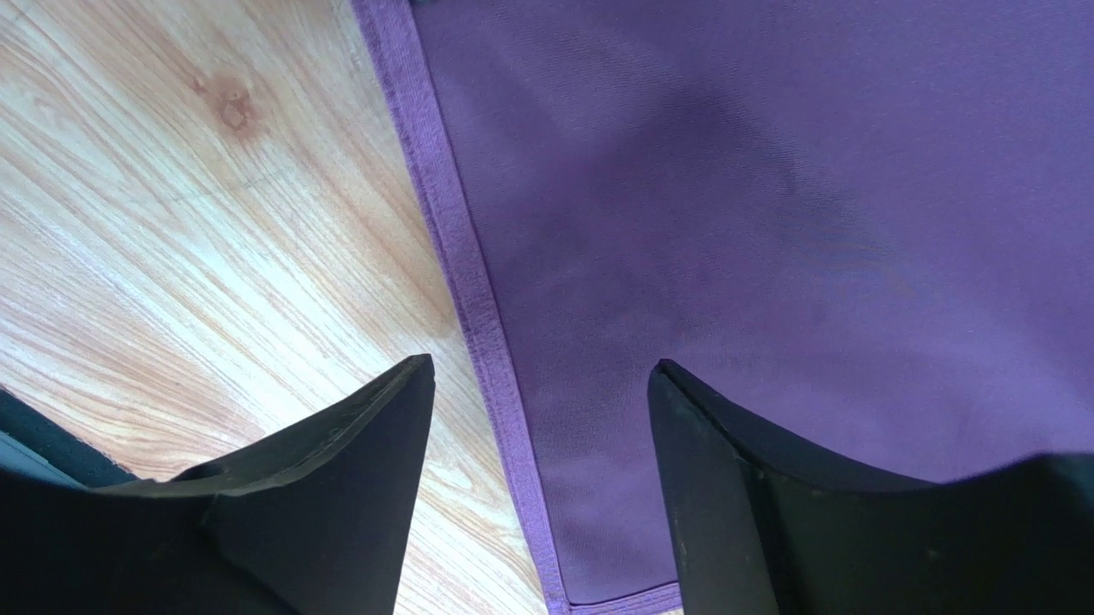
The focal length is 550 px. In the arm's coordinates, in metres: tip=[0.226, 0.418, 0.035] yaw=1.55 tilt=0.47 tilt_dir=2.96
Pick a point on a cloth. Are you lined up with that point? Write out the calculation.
Cloth: pixel (757, 190)
Going straight down, the gripper lands at: (534, 341)
Gap right in the picture: about 0.061 m
Gap up in the picture: about 0.044 m
Picture right, in the arm's axes = (cos(yaw), sin(yaw)) = (cos(1.55), sin(1.55)) = (0.021, 1.000)
Picture up, in the arm's axes = (-sin(yaw), cos(yaw)) = (-1.000, 0.021)
Move = gap right * picture right + gap up * picture up = 0.061 * (0.021, 1.000) + 0.044 * (-1.000, 0.021) = (-0.043, 0.062) m
New position = tip + move = (0.226, 0.418) + (-0.043, 0.062) = (0.183, 0.480) m
Distance to move = sqrt((-0.043)^2 + 0.062^2) = 0.075 m
Lined up (within 0.02 m)? 0.075 >= 0.02, so no
